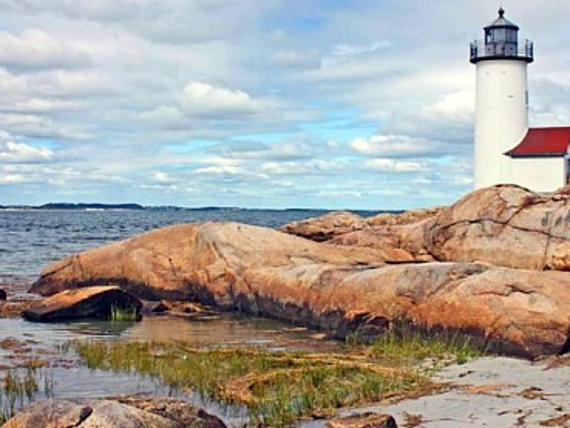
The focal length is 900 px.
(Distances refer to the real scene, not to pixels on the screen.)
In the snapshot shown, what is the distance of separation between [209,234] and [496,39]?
2330 centimetres

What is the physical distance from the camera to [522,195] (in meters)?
29.8

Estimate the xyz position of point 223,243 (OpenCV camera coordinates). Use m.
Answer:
(-1.78, 0.85, 26.15)

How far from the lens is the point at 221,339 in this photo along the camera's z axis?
19533mm

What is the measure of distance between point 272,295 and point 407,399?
11026mm

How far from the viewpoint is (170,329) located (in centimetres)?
2111

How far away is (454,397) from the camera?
39.7 ft

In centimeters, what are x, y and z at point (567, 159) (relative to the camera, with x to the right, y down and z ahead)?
(1319, -252, 4143)

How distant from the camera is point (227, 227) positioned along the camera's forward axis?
26716mm

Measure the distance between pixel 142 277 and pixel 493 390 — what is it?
1619 centimetres

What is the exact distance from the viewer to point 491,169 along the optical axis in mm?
42862

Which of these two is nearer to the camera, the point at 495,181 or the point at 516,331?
the point at 516,331

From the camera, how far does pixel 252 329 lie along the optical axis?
68.7 ft

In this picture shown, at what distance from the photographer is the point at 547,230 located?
27.6 meters

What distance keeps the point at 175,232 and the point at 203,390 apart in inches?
596

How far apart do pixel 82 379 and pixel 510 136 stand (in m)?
32.2

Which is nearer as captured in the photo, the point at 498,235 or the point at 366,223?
the point at 498,235

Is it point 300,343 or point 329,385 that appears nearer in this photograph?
point 329,385

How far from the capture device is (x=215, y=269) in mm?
25727

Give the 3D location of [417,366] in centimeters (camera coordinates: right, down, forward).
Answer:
(218, 251, 1464)

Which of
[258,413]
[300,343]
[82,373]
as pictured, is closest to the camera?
[258,413]

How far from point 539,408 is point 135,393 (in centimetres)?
572

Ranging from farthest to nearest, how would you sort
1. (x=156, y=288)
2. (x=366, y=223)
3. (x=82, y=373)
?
(x=366, y=223), (x=156, y=288), (x=82, y=373)
